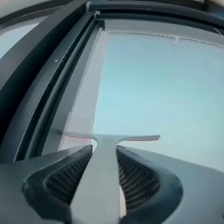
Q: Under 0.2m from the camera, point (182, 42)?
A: no
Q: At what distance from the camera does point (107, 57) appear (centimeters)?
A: 29cm from the camera.
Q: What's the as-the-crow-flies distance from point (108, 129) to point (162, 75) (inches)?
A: The distance is about 7in.
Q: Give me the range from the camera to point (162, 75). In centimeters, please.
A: Around 26cm.
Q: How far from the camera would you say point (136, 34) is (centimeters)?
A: The depth is 36cm.
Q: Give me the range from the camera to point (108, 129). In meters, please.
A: It's 0.20m away.
